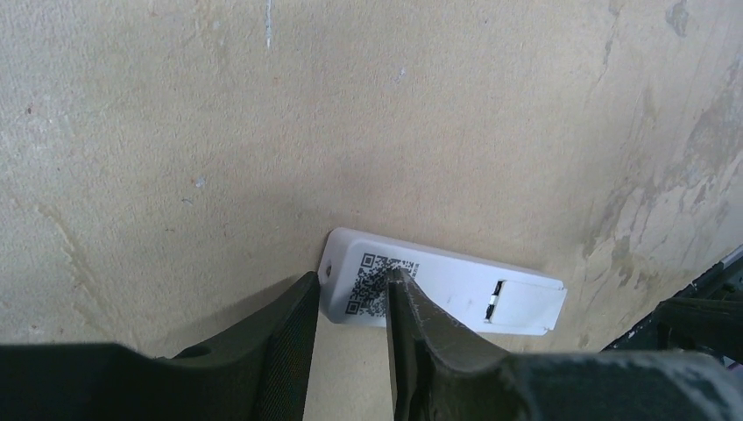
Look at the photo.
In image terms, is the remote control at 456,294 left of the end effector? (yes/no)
No.

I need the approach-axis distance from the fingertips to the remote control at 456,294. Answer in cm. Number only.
0.9

